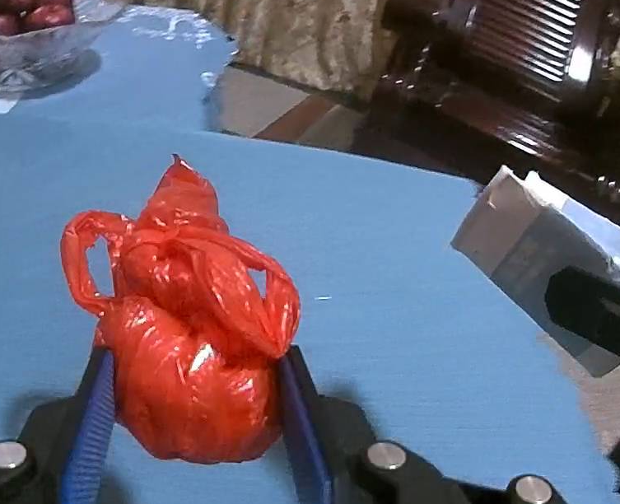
how much deeper in the frame is the surface at 230,83 than the surface at 538,345
[A] 161.4 centimeters [B] 454.8 centimeters [C] 270.9 centimeters
Answer:
[A]
camera to the surface at 93,137 distance pls
[A] 165.3 centimeters [B] 105.5 centimeters [C] 43.0 centimeters [D] 67.4 centimeters
Answer:
[C]
Guess how far the surface at 275,497 is from the lens.
[A] 47.1 centimeters [B] 23.2 centimeters
Answer:
[B]
